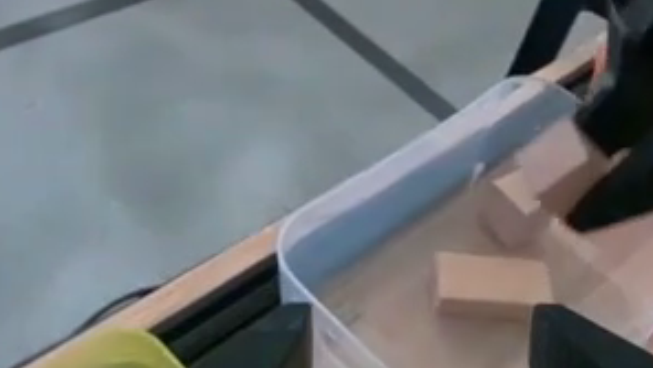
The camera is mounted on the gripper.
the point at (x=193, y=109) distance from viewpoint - 163 centimetres
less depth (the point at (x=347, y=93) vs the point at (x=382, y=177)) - The point at (x=382, y=177)
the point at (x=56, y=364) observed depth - 26 centimetres
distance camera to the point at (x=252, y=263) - 36 centimetres
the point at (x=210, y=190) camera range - 148 centimetres
